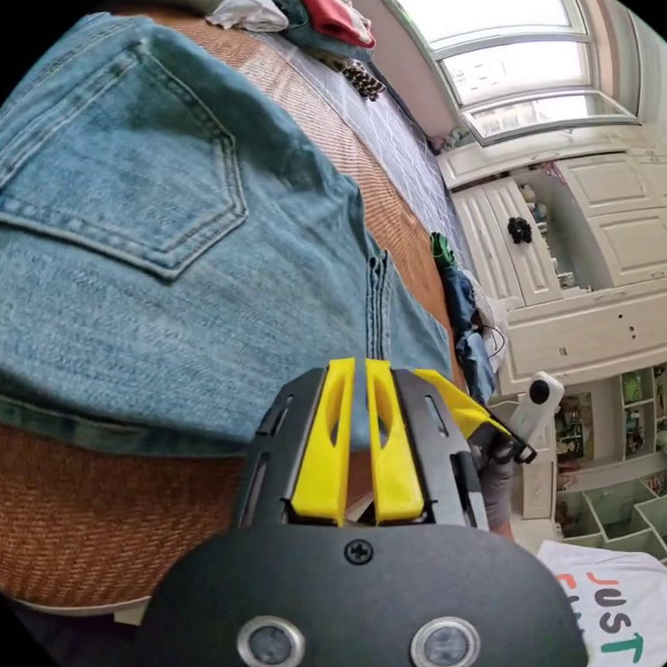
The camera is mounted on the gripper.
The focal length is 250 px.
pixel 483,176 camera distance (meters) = 2.35
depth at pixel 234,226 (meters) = 0.22
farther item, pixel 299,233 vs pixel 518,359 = pixel 518,359
